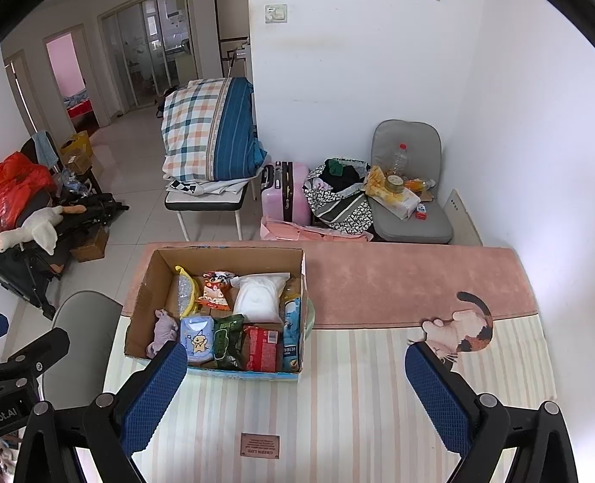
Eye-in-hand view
Q1. Camera distance of the lilac cloth at <163, 327>? A rough figure will do.
A1. 48 cm

Q2. Camera distance of the white pouch at <259, 296>? A rough figure will do.
A2. 51 cm

Q3. Camera distance of the grey chair at <79, 319>? A rough figure will do.
A3. 44 cm

Q4. Camera distance of the green snack bag at <229, 341>? A rough figure will do.
A4. 46 cm

Q5. Camera distance of the open cardboard box at <138, 303>? A rough figure will do.
A5. 45 cm

Q6. Camera distance of the bubble-wrap bag at <186, 291>? A rough figure will do.
A6. 54 cm

